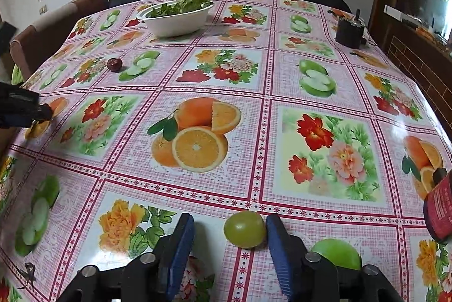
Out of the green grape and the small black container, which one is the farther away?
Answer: The small black container
